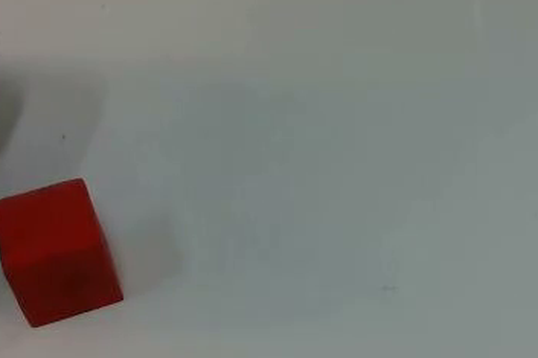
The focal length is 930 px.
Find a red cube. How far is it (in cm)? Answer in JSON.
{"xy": [57, 253], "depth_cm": 45.5}
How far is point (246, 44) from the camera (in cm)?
63.6
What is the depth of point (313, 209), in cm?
53.5
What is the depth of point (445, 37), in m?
0.636
